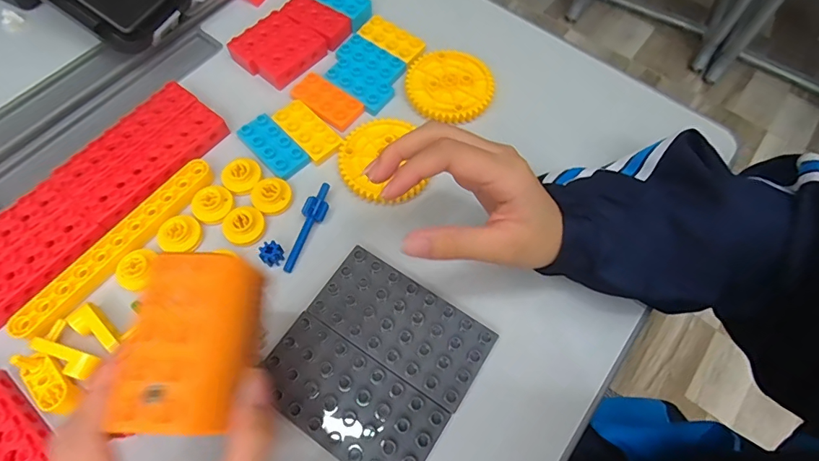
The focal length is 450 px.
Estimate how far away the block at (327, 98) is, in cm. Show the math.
Edges: (299, 81), (355, 120)
Physical span ≈ 6.2 cm
Span in the image = sqrt((355 - 299)^2 + (120 - 81)^2) = 68 px
Depth = focal length * physical span / span in the image = 450 * 6.2 / 68 = 41.0 cm
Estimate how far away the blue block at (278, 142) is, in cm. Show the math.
Edges: (248, 122), (297, 172)
Physical span ≈ 6.0 cm
Span in the image = sqrt((297 - 248)^2 + (172 - 122)^2) = 70 px
Depth = focal length * physical span / span in the image = 450 * 6.0 / 70 = 38.6 cm
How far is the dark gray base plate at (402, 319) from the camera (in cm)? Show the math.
Edges: (332, 275), (477, 375)
Physical span ≈ 12.8 cm
Span in the image = sqrt((477 - 332)^2 + (375 - 275)^2) = 176 px
Depth = focal length * physical span / span in the image = 450 * 12.8 / 176 = 32.7 cm
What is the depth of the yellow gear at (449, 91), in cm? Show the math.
Edges: (404, 86), (495, 86)
Physical span ≈ 8.4 cm
Span in the image = 495 - 404 = 91 px
Depth = focal length * physical span / span in the image = 450 * 8.4 / 91 = 41.5 cm
